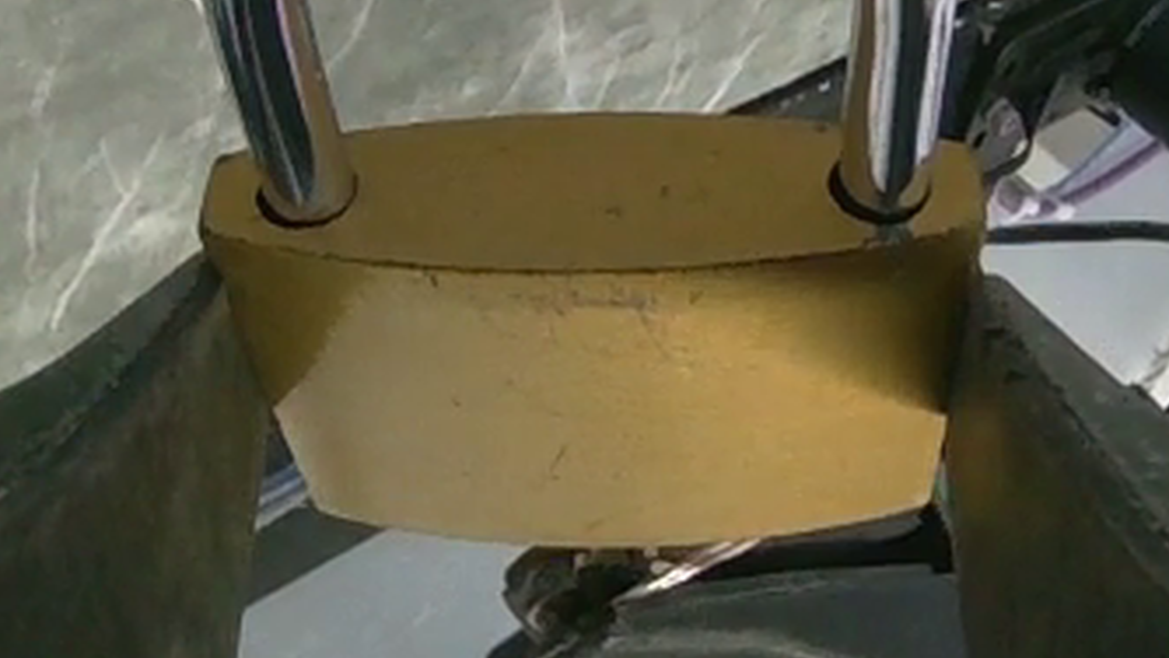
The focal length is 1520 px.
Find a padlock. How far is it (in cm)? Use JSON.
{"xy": [600, 316], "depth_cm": 12.0}
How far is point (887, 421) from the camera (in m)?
0.133
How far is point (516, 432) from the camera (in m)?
0.127
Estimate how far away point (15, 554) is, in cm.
8.3
